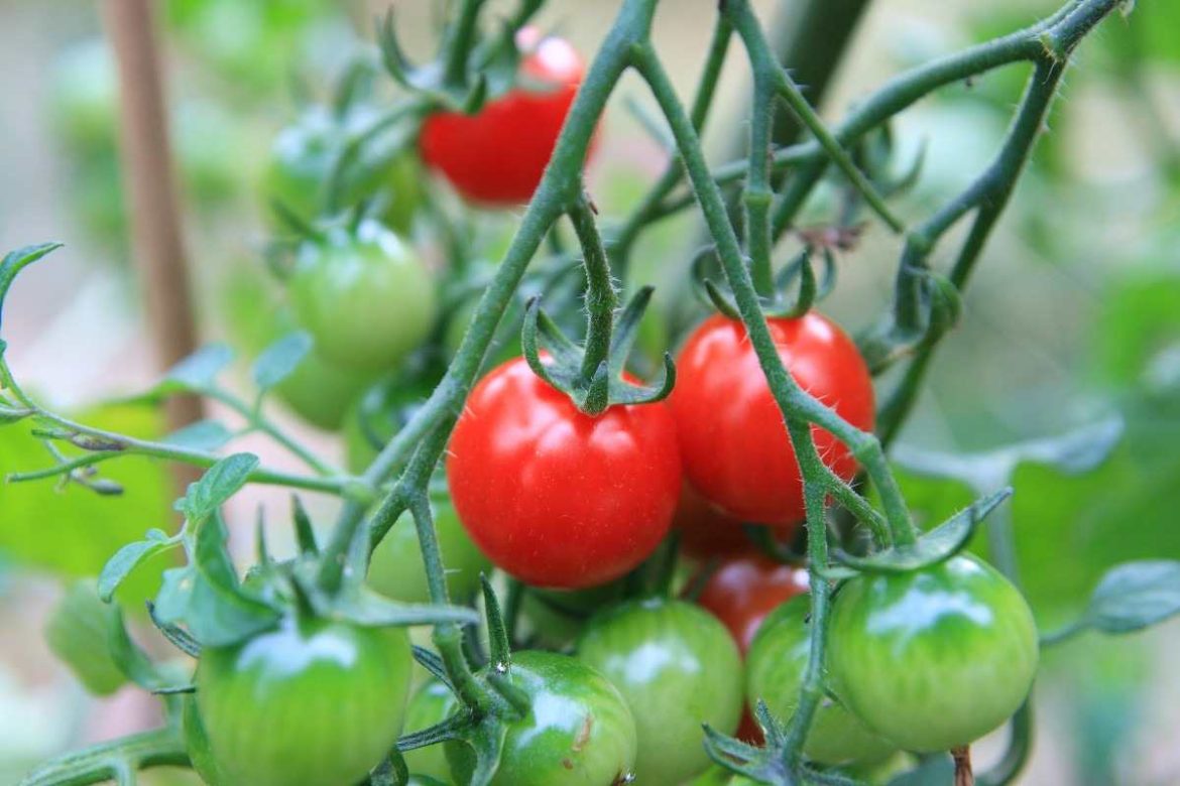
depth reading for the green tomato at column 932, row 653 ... 240 mm
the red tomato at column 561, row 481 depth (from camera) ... 271 mm
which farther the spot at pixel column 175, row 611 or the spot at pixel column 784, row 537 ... The spot at pixel column 784, row 537
